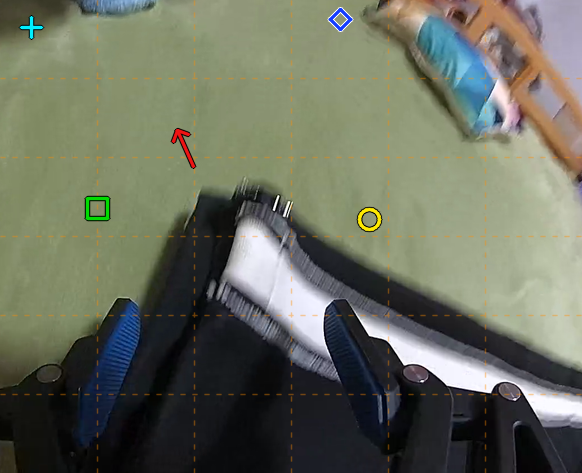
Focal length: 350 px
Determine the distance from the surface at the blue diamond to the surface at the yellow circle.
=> about 462 millimetres
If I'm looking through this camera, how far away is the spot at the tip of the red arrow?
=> about 210 millimetres
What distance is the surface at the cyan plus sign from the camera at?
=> about 185 millimetres
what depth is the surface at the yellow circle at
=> about 260 millimetres
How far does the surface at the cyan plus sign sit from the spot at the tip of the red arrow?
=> about 170 millimetres
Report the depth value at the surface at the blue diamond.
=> about 531 millimetres
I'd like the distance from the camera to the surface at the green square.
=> about 155 millimetres
